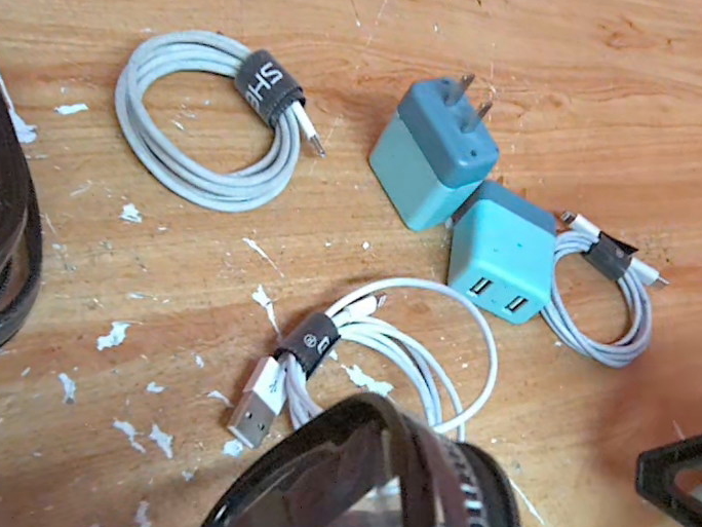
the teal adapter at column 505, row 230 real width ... 4.7 cm
